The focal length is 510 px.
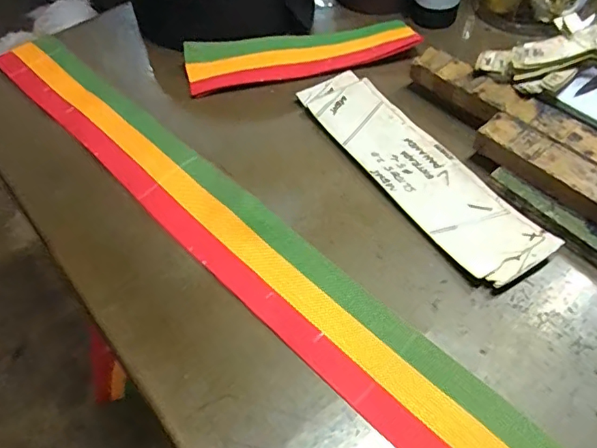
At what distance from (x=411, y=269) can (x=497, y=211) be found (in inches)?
3.90

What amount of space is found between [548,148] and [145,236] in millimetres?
366

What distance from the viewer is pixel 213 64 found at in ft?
1.974

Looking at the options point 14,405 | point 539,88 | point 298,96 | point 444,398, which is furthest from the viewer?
point 14,405

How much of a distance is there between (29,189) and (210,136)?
0.606 feet

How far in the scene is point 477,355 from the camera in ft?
1.259

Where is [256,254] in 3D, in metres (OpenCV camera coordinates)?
(-0.036, 0.027, 0.441)

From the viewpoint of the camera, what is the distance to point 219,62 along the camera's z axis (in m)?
0.603

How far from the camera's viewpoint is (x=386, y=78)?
1.919ft

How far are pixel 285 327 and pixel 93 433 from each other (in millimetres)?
894

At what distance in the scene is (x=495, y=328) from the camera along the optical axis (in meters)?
0.398

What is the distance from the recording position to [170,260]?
1.468 ft

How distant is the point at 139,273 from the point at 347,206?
0.640ft

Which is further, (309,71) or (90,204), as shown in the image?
(309,71)

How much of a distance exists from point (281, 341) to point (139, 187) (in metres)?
0.217

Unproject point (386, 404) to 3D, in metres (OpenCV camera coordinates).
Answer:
(0.062, 0.128, 0.363)

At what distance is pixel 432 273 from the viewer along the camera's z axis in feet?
1.415

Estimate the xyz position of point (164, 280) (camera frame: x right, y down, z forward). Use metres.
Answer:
(-0.114, 0.048, 0.437)

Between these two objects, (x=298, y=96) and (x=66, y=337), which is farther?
(x=66, y=337)

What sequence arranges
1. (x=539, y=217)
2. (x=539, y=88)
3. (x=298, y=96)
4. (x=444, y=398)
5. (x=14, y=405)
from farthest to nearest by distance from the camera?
(x=14, y=405), (x=298, y=96), (x=539, y=88), (x=539, y=217), (x=444, y=398)

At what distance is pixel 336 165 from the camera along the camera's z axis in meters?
0.508

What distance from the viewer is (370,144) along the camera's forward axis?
51.6 centimetres

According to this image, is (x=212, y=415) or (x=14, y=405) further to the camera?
(x=14, y=405)
